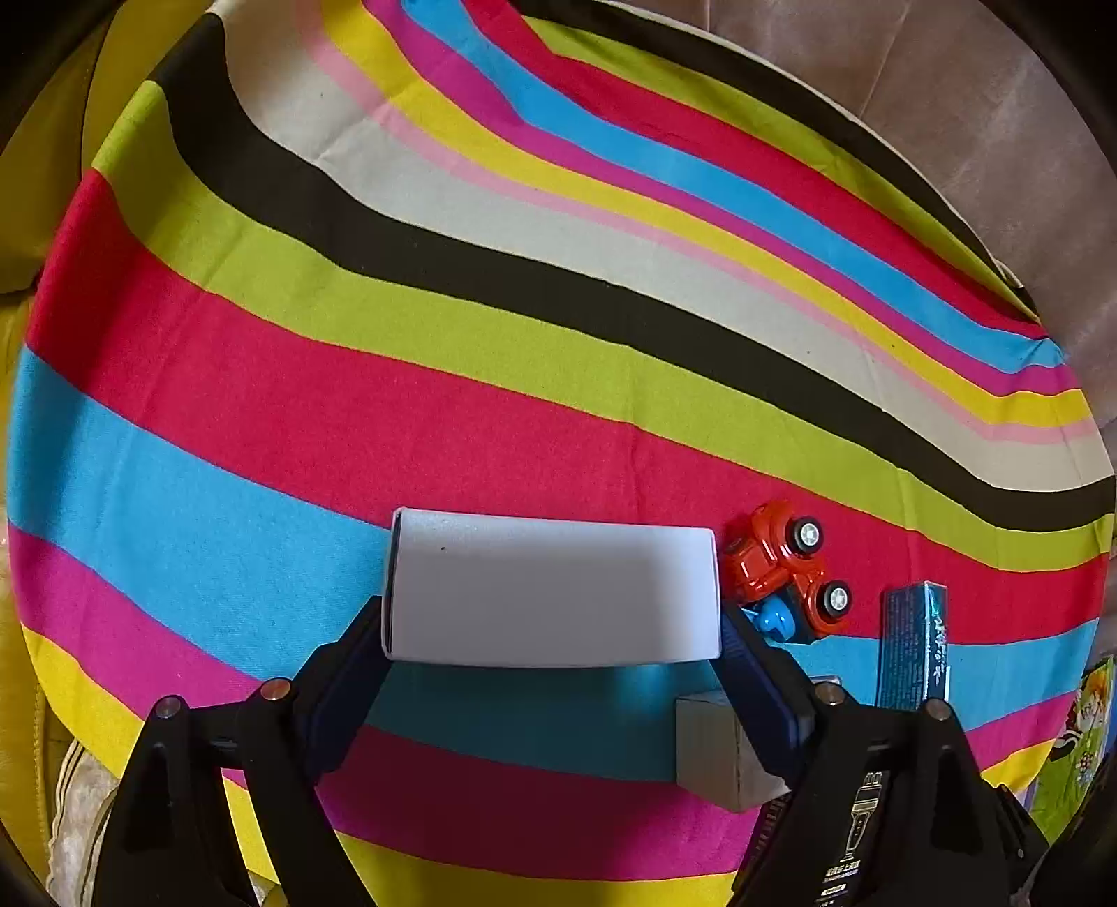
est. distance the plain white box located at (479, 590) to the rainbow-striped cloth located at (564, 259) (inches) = 7
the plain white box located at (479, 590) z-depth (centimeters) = 9
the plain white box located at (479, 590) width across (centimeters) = 3
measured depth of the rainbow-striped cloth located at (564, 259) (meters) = 0.20
